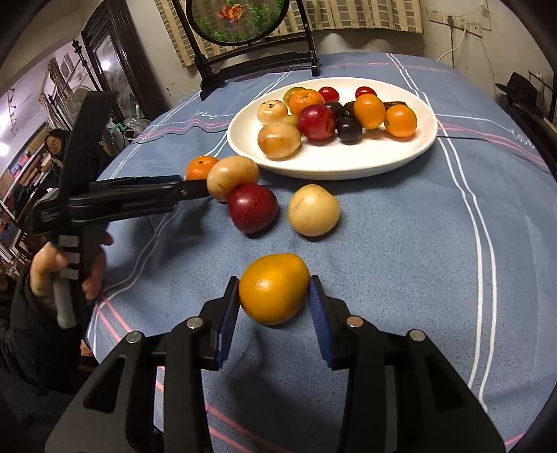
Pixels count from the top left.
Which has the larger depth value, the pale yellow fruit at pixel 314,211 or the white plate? the white plate
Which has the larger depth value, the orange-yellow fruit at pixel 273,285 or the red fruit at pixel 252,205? the red fruit
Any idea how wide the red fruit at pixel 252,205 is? 4 cm
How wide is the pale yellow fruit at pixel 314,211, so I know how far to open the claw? 4 cm
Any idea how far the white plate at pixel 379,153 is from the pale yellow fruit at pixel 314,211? 11 cm
